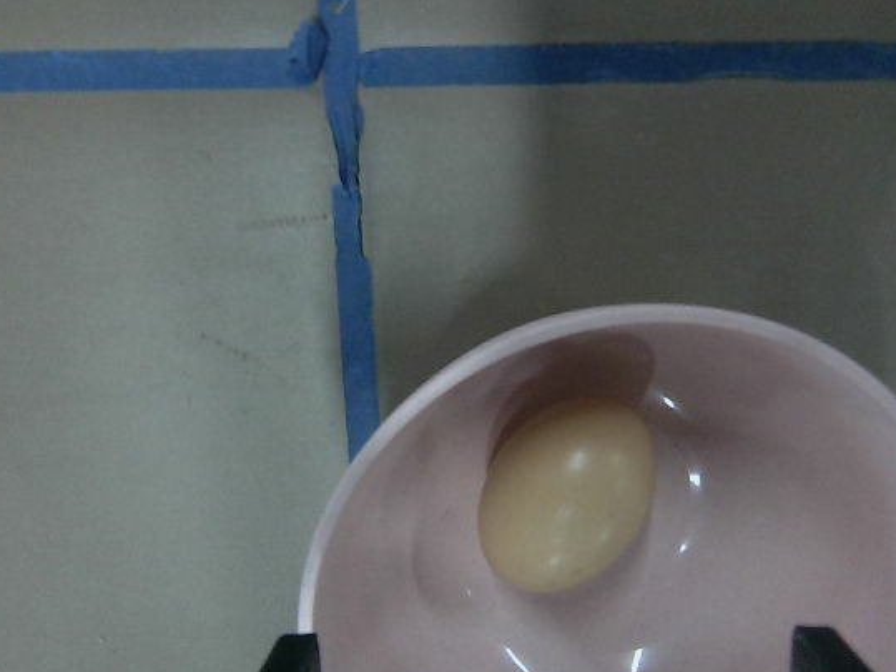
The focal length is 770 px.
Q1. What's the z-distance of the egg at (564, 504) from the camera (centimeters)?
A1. about 19.4 centimeters

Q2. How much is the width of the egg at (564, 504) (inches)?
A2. about 1.7 inches

